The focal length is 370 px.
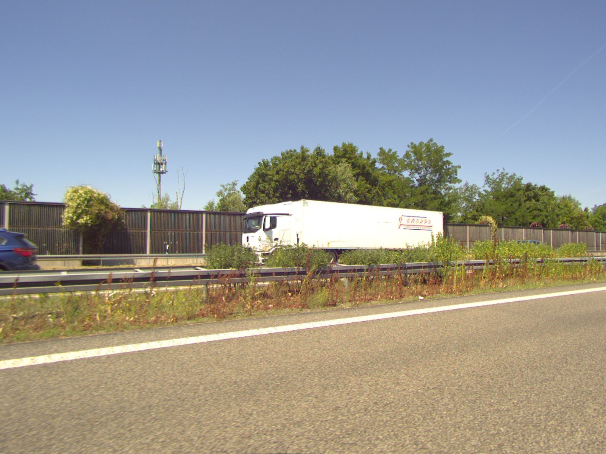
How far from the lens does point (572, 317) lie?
283 inches

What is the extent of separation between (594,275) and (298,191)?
2368 cm

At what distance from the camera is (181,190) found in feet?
125

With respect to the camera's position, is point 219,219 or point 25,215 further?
point 219,219

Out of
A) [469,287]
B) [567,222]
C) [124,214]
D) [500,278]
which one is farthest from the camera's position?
[567,222]

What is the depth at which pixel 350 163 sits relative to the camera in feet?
135

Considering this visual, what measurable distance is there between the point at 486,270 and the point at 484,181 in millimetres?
53261

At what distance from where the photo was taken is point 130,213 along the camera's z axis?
85.2 ft

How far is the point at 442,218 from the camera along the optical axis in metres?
30.7

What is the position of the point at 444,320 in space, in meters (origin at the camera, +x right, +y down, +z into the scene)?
(2.38, 1.52, 6.41)

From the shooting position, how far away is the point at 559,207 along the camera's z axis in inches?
2454

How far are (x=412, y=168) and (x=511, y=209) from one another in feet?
76.4

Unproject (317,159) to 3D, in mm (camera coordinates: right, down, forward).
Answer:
(1327, -6277, 35904)

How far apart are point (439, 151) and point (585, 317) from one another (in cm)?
3802

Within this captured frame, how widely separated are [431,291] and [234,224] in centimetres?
2169

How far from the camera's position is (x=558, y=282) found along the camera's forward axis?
1236cm

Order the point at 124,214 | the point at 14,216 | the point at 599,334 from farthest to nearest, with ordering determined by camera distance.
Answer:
1. the point at 124,214
2. the point at 14,216
3. the point at 599,334

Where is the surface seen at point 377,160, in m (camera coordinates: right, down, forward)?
(9.63, -8.33, 49.11)

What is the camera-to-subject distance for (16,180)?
31166mm

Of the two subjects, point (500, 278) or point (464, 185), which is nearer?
point (500, 278)

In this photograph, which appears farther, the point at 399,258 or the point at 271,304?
the point at 399,258

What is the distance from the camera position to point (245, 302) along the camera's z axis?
22.7 ft

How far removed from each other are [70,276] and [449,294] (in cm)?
827
